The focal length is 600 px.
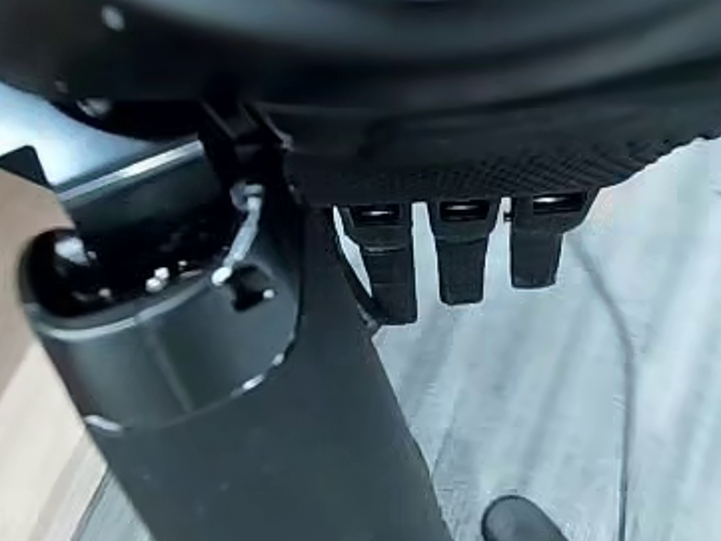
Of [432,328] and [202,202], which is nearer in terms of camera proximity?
[202,202]

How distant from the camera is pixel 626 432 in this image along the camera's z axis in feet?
1.834

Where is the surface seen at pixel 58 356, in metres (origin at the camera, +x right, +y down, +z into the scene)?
(-0.031, 0.009, 0.063)

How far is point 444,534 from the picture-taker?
0.099 m

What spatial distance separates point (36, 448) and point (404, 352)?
1.189 feet

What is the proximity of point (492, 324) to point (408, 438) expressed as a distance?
550 millimetres

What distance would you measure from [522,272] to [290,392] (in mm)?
85

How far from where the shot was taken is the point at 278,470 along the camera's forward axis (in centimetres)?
7.0

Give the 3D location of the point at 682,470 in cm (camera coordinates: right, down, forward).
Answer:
(30.7, 18.9, 53.7)

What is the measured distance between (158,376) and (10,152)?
2.9 centimetres

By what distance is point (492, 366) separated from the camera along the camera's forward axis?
60.7 cm

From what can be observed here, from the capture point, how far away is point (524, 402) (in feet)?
1.926

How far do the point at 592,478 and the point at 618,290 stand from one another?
19.8 cm

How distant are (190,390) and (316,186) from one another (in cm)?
2.8

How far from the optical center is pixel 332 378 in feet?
0.242

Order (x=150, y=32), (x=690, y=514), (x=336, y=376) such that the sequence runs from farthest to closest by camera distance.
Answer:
(x=690, y=514) > (x=336, y=376) > (x=150, y=32)

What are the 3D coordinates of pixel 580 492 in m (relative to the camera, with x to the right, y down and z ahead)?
(0.212, 0.212, 0.544)

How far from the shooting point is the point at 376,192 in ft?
0.245

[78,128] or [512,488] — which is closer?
[78,128]

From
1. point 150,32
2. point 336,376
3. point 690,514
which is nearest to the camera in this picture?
point 150,32

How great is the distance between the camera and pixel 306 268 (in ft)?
0.238

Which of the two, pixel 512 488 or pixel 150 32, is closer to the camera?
pixel 150 32

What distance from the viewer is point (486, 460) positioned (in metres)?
0.571
